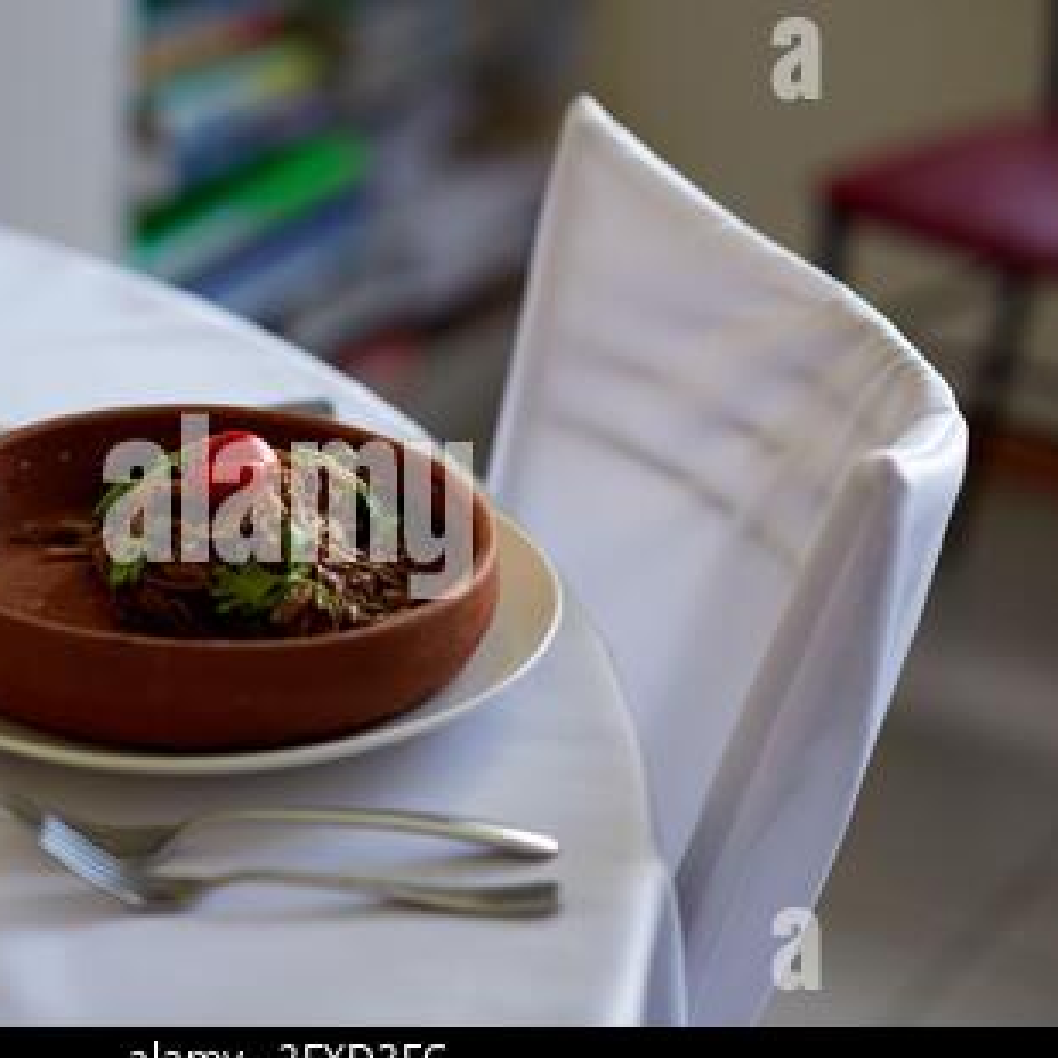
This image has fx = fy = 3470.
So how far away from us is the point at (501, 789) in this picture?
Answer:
121.3 centimeters
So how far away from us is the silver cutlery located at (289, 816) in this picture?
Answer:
116.4 centimeters
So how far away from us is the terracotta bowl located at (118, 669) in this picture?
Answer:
116.8 centimeters
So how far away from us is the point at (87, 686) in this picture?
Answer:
117.4 centimeters
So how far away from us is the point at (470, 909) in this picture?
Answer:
114.0 centimeters
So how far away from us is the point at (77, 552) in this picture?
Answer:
129.4 centimeters
